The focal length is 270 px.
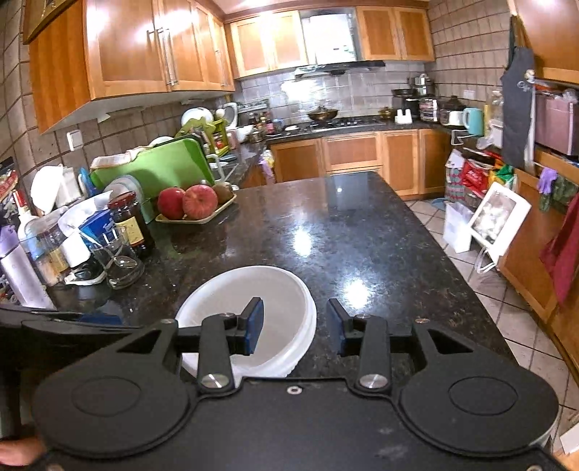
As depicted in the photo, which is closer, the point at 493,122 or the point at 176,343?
the point at 176,343

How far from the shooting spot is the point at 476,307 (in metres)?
0.251

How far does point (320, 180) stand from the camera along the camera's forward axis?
687mm

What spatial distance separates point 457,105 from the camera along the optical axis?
1.830 m

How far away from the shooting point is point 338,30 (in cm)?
208.2

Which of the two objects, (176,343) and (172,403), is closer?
(172,403)

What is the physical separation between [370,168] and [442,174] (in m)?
0.829

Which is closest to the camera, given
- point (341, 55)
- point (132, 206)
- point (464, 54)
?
point (132, 206)

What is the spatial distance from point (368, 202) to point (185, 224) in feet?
1.327

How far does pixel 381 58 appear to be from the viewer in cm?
218.6

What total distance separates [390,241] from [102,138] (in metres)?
1.339

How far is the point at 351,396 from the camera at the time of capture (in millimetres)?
52

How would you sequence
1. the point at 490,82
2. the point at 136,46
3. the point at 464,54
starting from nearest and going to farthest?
the point at 136,46 → the point at 490,82 → the point at 464,54

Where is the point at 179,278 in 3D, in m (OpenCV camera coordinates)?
(-0.187, 0.065, 0.401)

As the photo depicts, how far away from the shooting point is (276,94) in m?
2.708

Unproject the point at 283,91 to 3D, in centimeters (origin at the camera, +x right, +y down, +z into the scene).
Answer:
(-14.6, -162.3, 269.2)

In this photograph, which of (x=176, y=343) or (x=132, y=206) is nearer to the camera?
(x=176, y=343)

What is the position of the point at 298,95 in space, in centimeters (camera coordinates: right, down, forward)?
(1.9, -158.9, 271.1)

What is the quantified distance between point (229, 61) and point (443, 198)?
103.60 inches

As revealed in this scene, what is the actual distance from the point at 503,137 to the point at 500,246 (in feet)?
2.016

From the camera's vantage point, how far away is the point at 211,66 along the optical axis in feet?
5.511

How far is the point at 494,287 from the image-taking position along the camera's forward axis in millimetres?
1436

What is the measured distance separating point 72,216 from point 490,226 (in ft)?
5.720
